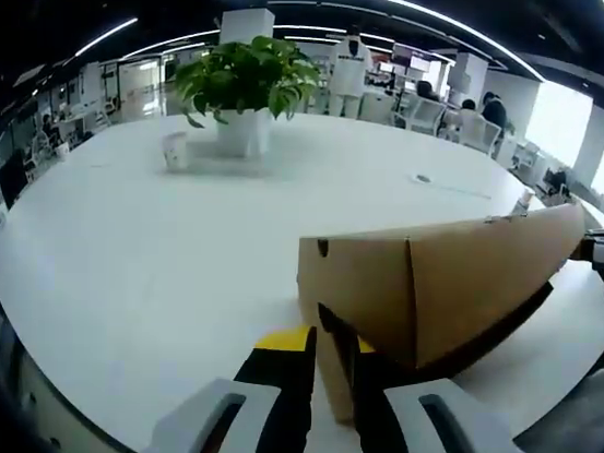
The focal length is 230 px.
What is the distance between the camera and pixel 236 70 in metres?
0.398

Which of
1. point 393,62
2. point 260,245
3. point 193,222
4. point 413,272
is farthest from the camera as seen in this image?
point 393,62

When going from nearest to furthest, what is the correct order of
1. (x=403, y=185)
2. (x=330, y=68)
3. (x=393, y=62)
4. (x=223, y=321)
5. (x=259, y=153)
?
1. (x=223, y=321)
2. (x=403, y=185)
3. (x=259, y=153)
4. (x=330, y=68)
5. (x=393, y=62)

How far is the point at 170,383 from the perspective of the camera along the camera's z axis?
0.162 m

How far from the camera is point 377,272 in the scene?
80 mm

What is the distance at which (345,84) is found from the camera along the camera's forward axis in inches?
91.74

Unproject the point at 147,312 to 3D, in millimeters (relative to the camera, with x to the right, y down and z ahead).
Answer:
(-189, 102, 221)

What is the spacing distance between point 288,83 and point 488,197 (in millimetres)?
644

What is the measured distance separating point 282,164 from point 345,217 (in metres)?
0.234

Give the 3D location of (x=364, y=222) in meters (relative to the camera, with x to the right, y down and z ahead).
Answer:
(0.104, -0.008, 0.380)

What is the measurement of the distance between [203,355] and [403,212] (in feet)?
1.310

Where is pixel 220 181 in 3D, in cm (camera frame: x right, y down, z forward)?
(-17.2, -9.3, 45.8)

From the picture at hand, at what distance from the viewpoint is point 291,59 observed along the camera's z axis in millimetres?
460

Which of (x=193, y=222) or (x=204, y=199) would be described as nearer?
(x=193, y=222)

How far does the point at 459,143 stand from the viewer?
236.9 centimetres

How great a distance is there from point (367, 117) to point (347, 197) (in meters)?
2.955

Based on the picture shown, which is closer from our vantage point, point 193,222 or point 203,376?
point 203,376

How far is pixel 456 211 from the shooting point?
435mm

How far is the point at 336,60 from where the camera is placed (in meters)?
2.171

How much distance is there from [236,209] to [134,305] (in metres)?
0.230

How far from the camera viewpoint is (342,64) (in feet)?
7.158

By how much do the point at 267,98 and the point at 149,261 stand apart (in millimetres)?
397

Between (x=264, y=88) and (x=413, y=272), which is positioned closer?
(x=413, y=272)
